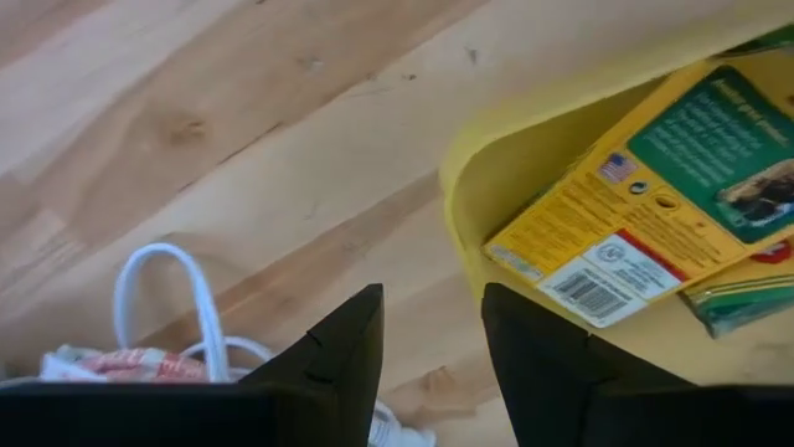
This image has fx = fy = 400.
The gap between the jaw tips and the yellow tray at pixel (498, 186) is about 5.9 centimeters.
